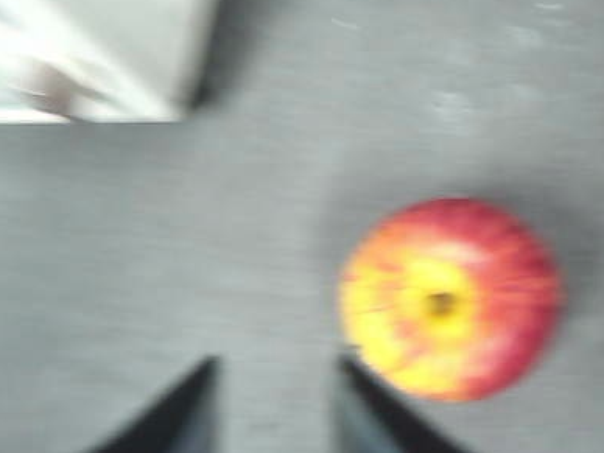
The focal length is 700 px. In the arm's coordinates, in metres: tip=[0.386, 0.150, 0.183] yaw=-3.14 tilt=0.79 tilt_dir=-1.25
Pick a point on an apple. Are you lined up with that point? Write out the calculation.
Apple: pixel (450, 291)
Where the gripper would land if lowered vertically: (404, 447)
Gap right in the image ~ 0.027 m
Gap up in the image ~ 0.047 m
Image right, in the arm's axes = (cos(yaw), sin(yaw)) = (cos(-3.14), sin(-3.14)) = (-1.000, -0.002)
Image up, in the arm's axes = (-sin(yaw), cos(yaw)) = (0.002, -1.000)
Move = gap right * image right + gap up * image up = 0.027 * (-1.000, -0.002) + 0.047 * (0.002, -1.000) = (-0.027, -0.047) m
Target = tip + move = (0.386, 0.150) + (-0.027, -0.047) = (0.359, 0.103) m
Distance to move = sqrt((-0.027)**2 + (-0.047)**2) = 0.054 m
Lined up (within 0.02 m)? 0.054 >= 0.02, so no
